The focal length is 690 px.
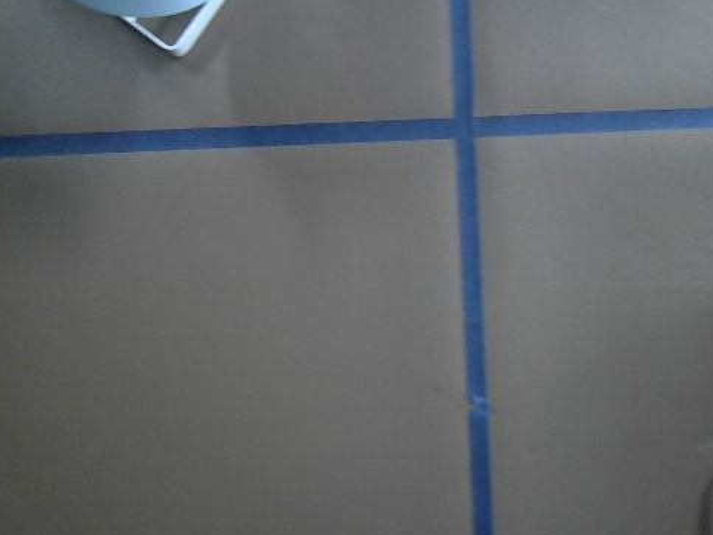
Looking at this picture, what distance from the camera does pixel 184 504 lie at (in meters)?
0.34

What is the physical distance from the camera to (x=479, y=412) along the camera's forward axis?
0.34 m

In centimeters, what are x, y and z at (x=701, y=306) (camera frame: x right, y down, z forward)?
(17.0, 1.9, 33.7)

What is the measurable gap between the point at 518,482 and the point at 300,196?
0.578ft

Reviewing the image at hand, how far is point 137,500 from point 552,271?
0.23 metres

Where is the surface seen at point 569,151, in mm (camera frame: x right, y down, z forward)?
(103, -56, 331)

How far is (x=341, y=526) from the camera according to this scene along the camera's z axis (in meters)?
0.34

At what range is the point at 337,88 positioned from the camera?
32.6 cm

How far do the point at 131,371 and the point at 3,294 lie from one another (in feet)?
0.23

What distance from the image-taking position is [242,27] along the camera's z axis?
323mm

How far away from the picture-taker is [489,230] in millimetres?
332

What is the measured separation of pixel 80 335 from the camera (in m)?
0.33

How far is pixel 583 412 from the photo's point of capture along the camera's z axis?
33.8cm

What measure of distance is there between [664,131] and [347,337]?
0.18 m

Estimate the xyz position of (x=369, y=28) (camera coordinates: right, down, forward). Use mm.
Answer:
(6, -113, 324)

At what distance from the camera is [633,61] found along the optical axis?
12.94 inches

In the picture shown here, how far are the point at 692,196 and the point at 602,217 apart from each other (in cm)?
4.6

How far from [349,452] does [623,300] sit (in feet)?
0.50
